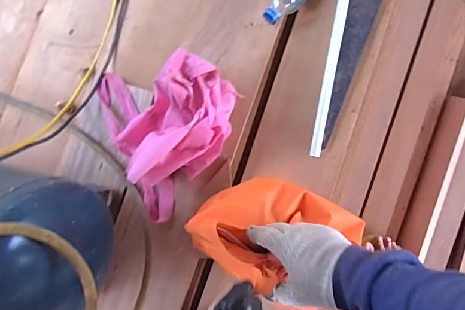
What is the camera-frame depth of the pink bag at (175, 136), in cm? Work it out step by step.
Edge pixels: (110, 74), (162, 223)
Real span parallel to the image plane ≈ 30.5 cm
Span in pixels = sqrt((162 - 110)^2 + (223 - 74)^2) = 158 px
Focal length ≈ 380 px
Distance from the camera = focal length * real span / span in pixels = 380 * 30.5 / 158 = 73.4 cm
